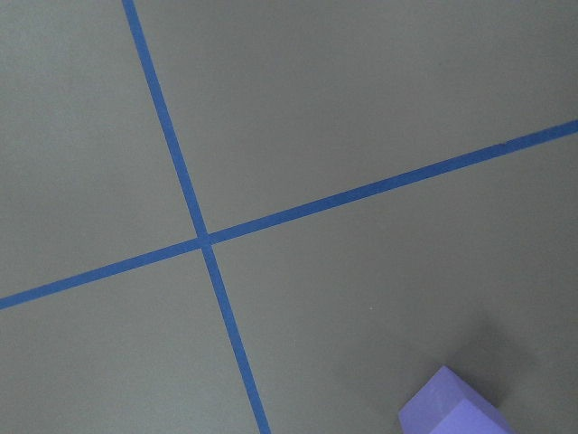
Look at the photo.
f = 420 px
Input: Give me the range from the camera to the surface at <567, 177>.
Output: about 34.1 centimetres
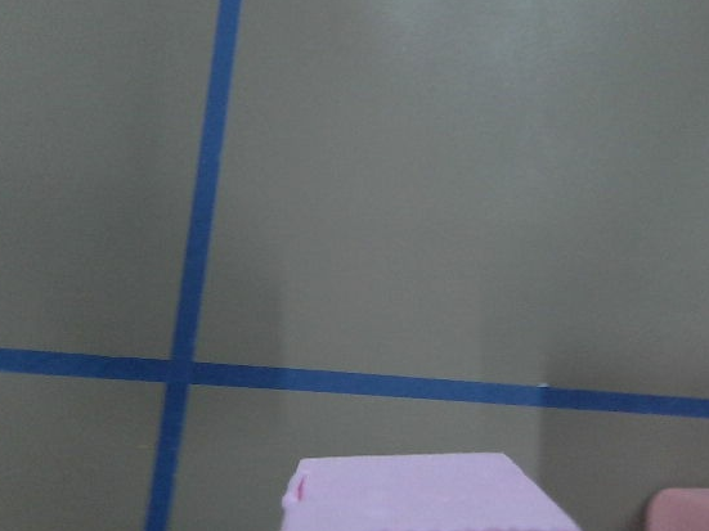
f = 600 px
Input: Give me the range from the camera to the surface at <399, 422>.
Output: about 29.2 centimetres
